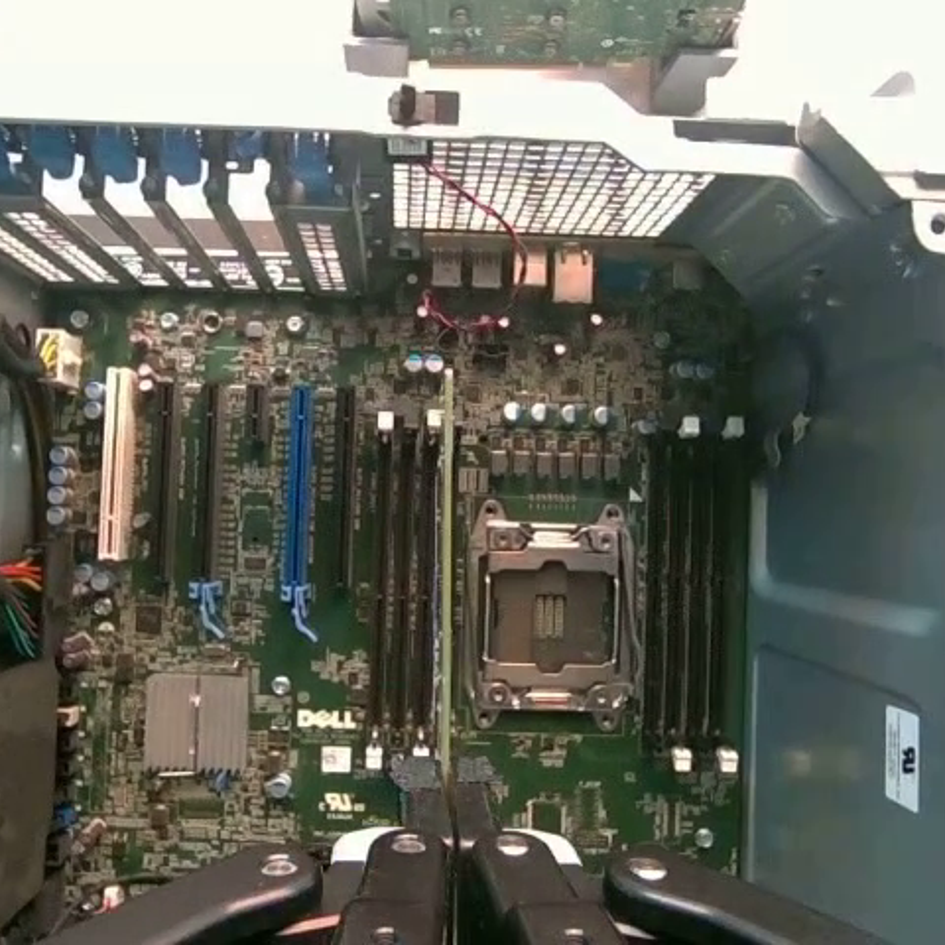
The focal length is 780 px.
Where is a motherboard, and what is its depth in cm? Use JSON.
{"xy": [412, 542], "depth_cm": 35.5}
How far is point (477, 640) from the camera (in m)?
0.35
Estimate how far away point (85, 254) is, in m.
0.31
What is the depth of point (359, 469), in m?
0.36
